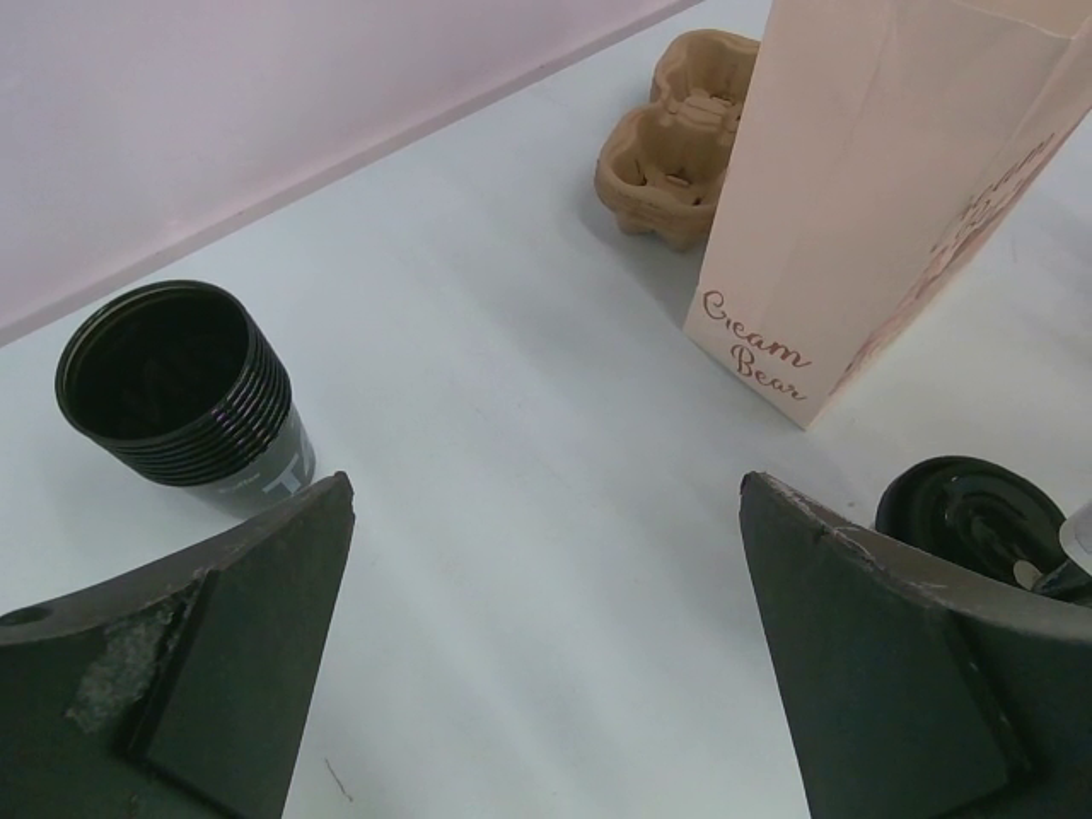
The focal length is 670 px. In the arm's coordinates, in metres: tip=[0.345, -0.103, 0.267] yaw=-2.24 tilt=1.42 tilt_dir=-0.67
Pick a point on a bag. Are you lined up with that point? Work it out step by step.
Bag: pixel (900, 123)
Where the gripper would land if it went straight down: (555, 680)
Offset right in the picture ~ 0.143 m
Offset up in the picture ~ 0.177 m
Picture right, in the arm's axes = (cos(yaw), sin(yaw)) = (cos(-2.24), sin(-2.24)) = (-0.620, -0.784)
Picture up, in the arm's axes = (-sin(yaw), cos(yaw)) = (0.784, -0.620)
Move = offset right * picture right + offset up * picture up = 0.143 * (-0.620, -0.784) + 0.177 * (0.784, -0.620) = (0.050, -0.222) m
New position = tip + move = (0.345, -0.103) + (0.050, -0.222) = (0.395, -0.325) m
Distance to move = sqrt(0.050**2 + (-0.222)**2) = 0.228 m
Lined up (within 0.02 m)? 0.228 >= 0.02, so no
